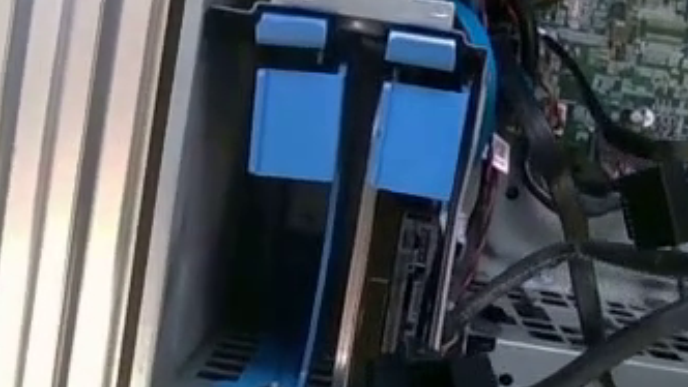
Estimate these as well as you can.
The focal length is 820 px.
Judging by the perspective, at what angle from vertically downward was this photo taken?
7°.
